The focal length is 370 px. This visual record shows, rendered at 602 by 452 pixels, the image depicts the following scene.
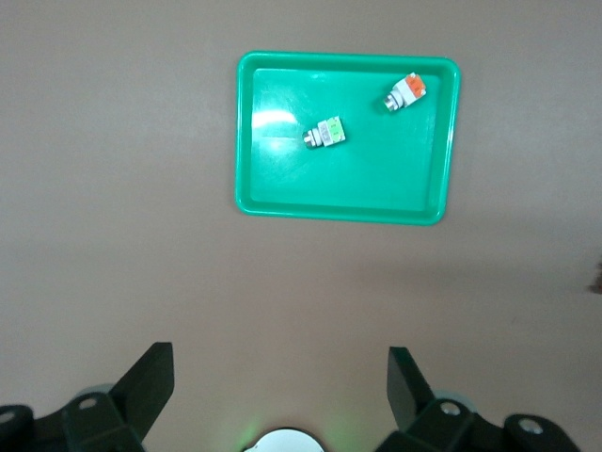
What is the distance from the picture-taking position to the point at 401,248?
2.034 feet

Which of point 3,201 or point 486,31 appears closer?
point 486,31

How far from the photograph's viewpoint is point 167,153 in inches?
24.23

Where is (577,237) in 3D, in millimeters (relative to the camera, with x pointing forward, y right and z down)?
(598, 452, 13)

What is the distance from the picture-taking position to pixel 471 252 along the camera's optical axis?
0.614 meters

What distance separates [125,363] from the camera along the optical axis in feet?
2.283

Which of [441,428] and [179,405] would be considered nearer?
[441,428]

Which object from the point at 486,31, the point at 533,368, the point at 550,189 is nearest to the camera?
the point at 486,31

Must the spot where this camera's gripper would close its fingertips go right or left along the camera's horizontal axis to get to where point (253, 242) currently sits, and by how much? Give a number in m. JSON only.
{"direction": "left", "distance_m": 0.077}

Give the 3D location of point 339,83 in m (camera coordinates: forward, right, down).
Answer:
(0.578, 0.056, -0.233)

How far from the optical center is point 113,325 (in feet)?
2.238

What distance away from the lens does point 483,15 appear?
547 millimetres

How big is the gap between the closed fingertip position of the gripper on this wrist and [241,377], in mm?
574

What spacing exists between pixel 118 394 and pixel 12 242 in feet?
2.386

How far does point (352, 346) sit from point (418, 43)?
0.515 metres

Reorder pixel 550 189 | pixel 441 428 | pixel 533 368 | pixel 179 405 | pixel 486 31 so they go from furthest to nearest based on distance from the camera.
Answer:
pixel 179 405 > pixel 533 368 > pixel 550 189 > pixel 486 31 > pixel 441 428

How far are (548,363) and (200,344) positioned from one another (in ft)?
2.062

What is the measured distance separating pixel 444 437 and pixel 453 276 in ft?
1.892

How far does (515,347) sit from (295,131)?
1.765 ft

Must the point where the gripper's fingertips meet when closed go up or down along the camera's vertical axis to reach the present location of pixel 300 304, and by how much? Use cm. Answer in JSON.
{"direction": "down", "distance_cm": 7.1}

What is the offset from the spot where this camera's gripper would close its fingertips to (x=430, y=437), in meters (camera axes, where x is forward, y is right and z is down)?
(-0.075, 0.042, -0.011)

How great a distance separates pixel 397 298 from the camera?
0.637 metres

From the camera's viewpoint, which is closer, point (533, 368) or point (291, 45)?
point (291, 45)

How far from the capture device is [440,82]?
564 millimetres

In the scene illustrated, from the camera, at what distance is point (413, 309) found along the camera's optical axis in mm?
639

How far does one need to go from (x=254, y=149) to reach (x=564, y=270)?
560mm

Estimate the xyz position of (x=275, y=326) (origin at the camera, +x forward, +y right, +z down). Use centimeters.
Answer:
(66.1, -5.2, 17.4)
